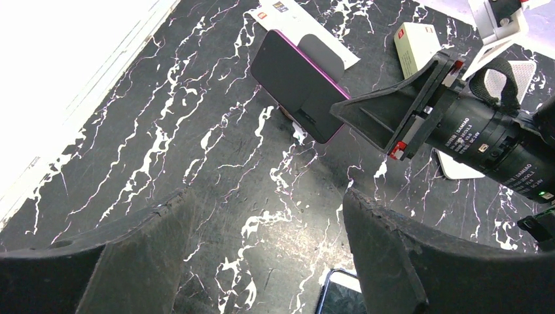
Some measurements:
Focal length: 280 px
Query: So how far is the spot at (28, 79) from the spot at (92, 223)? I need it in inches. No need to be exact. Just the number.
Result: 7
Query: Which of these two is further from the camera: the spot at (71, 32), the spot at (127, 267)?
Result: spot at (71, 32)
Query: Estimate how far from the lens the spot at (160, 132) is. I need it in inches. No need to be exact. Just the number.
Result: 15
